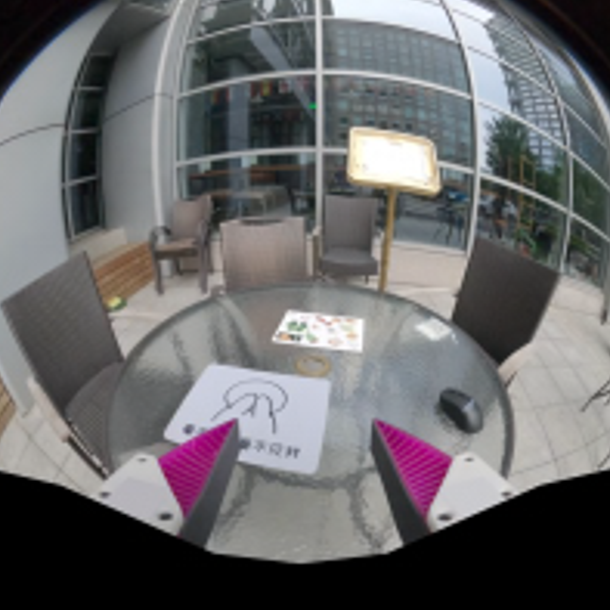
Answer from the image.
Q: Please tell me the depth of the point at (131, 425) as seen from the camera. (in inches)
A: 15
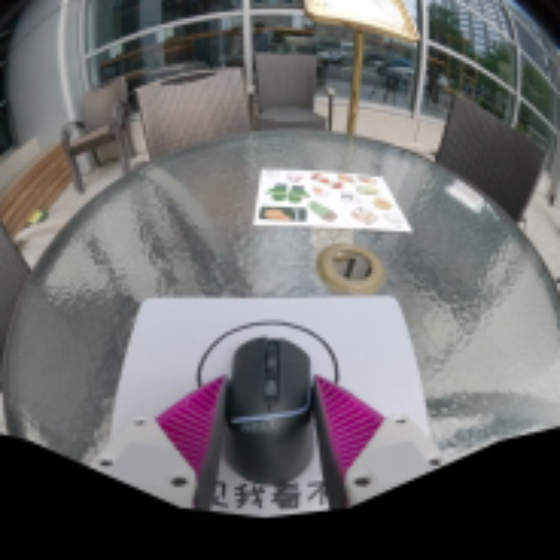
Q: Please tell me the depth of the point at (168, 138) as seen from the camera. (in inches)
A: 38
